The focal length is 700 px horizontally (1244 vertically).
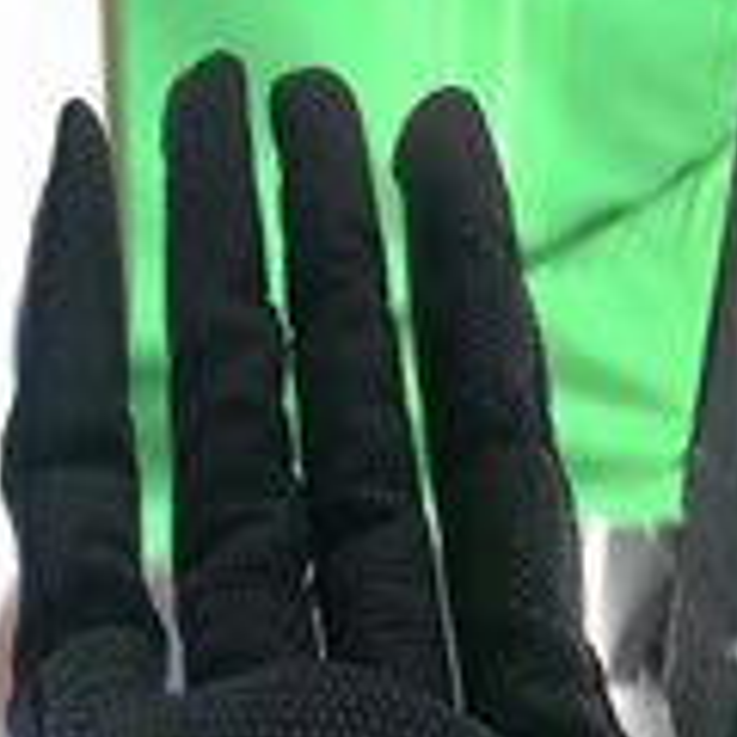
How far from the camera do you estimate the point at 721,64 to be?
145.1cm

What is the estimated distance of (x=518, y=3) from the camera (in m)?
1.397

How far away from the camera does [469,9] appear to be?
1.394m

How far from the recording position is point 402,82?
55.75 inches

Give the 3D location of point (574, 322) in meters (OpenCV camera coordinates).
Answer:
(0.441, -0.057, 1.535)

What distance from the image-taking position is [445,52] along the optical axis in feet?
4.618

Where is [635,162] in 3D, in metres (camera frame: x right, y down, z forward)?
(0.552, -0.241, 1.478)

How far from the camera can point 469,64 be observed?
1414 mm

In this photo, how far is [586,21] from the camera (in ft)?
4.643

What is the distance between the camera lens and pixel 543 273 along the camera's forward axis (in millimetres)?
1510

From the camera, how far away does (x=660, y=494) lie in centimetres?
162.0
